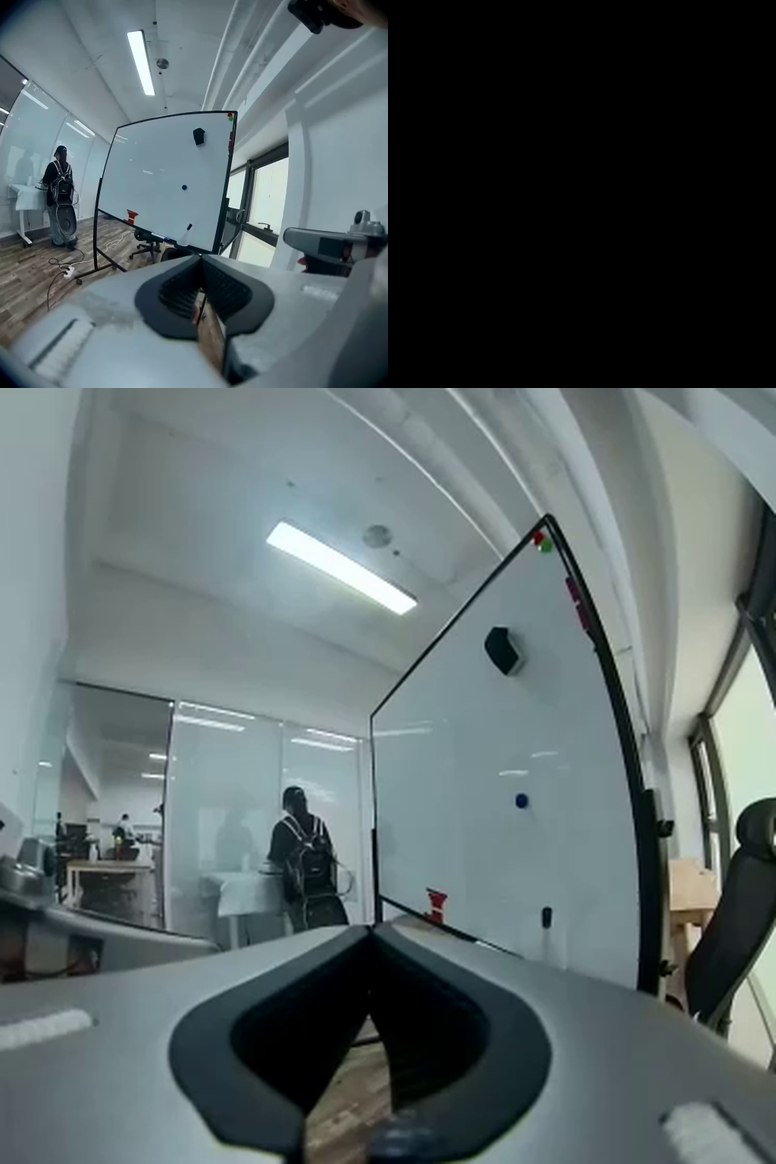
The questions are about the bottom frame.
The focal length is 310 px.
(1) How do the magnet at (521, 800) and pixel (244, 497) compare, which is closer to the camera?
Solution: The magnet at (521, 800).
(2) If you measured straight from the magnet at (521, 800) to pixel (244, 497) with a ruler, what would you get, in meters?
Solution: Approximately 2.718 m.
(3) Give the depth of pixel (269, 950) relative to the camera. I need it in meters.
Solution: Approximately 0.078 m.
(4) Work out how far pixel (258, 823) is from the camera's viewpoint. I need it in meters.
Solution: Approximately 2.955 m.
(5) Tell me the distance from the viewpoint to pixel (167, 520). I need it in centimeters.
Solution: Approximately 173.6 cm.
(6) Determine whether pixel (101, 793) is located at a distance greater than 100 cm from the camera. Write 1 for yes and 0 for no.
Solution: 1
